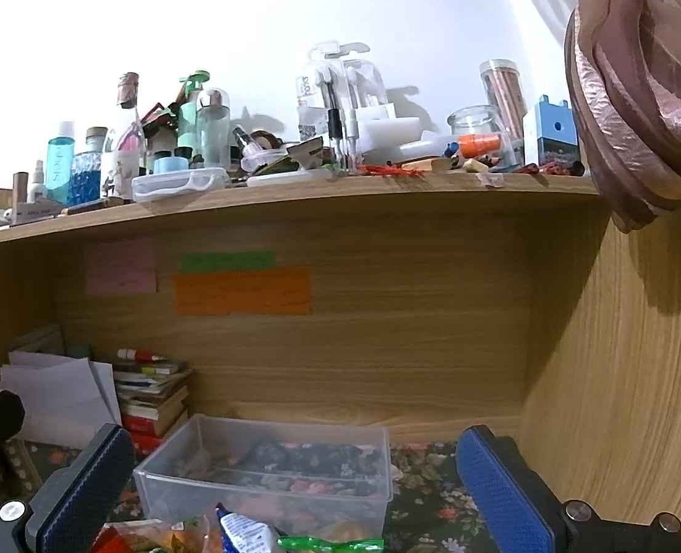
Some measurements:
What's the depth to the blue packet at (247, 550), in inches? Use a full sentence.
The blue packet at (247, 550) is at a depth of 9.1 inches.
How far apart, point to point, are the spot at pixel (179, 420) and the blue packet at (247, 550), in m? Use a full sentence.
The straight-line distance between the spot at pixel (179, 420) and the blue packet at (247, 550) is 0.324 meters.
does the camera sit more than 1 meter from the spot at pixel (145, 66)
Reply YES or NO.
NO
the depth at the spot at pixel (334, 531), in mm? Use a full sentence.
In camera coordinates, the spot at pixel (334, 531) has a depth of 248 millimeters.
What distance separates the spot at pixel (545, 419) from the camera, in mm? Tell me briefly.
The depth of the spot at pixel (545, 419) is 417 millimeters.
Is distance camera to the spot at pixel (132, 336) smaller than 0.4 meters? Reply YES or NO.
NO
